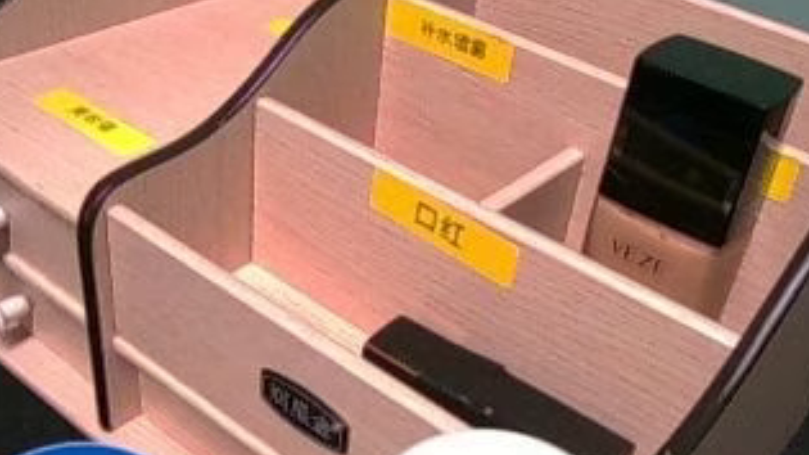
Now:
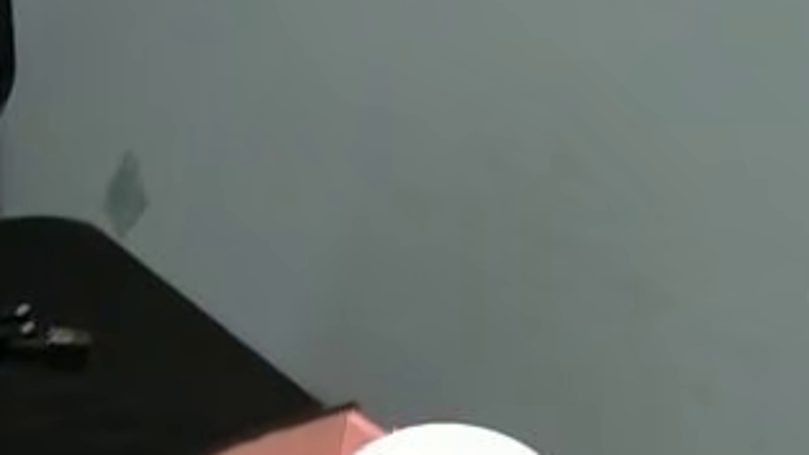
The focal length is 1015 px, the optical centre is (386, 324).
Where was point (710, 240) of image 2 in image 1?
out of view
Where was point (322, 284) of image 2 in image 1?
out of view
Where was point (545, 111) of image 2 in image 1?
out of view
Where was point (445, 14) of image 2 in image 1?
out of view
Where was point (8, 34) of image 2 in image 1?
out of view
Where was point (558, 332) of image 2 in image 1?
out of view
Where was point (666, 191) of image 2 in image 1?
out of view
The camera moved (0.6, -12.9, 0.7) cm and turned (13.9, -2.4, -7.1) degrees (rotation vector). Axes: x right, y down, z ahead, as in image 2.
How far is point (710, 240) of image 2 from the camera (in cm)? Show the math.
In image 1: out of view, so can't triangulate
Depth by eye: about 47.9 cm
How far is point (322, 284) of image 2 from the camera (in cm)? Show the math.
In image 1: out of view, so can't triangulate
Depth by eye: about 70.1 cm
